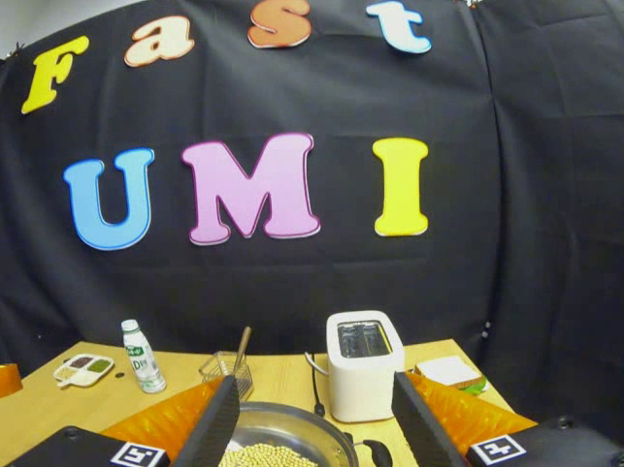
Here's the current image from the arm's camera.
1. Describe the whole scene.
A two-fingered gripper with orange parts and black-and-white square markers reaches over a light wooden table. On the table are a metal pan of small pale round pieces, a wire basket, a white boxy container, a white and green bottle and a white divided dish. Behind it hangs a black cloth with colorful letters spelling "Fast UMI".
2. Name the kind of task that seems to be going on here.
Food preparation or cooking
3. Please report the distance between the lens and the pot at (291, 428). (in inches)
14.7
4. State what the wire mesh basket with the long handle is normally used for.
Draining or straining food
